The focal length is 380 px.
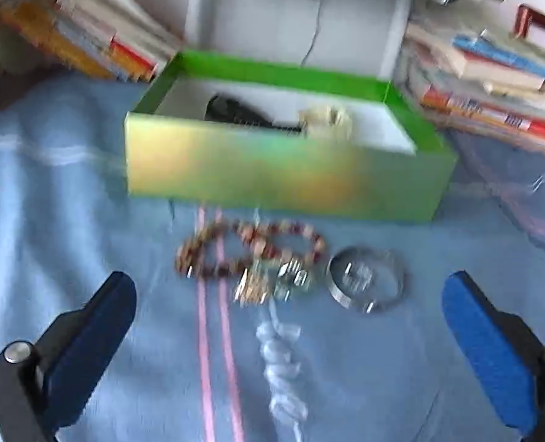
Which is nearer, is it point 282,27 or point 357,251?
point 357,251

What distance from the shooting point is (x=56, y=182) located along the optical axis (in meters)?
0.297

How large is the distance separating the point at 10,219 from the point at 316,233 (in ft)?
0.821

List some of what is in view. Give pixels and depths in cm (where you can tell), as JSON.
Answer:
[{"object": "green box", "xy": [287, 170], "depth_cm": 29.1}, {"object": "black band", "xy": [235, 111]}, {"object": "clear bead strand", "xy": [281, 366]}, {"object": "cream bracelet", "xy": [327, 118]}, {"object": "silver bangle", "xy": [367, 277]}]

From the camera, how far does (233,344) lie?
0.216m

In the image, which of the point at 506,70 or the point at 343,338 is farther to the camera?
the point at 506,70

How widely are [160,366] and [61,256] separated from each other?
0.364 feet

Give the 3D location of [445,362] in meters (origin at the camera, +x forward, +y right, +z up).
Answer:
(0.219, 0.112, -0.098)

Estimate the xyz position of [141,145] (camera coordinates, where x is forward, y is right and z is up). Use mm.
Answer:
(274, -101, 56)

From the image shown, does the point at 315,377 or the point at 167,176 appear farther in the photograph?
the point at 167,176

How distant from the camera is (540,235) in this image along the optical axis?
1.121ft

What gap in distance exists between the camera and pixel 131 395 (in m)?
0.177

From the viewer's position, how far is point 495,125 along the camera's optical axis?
511 mm

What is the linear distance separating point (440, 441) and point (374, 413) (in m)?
0.044

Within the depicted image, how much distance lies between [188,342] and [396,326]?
0.136 metres

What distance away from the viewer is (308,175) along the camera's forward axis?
295mm

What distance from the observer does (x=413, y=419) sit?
0.186 metres

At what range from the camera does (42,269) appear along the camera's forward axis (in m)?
0.224
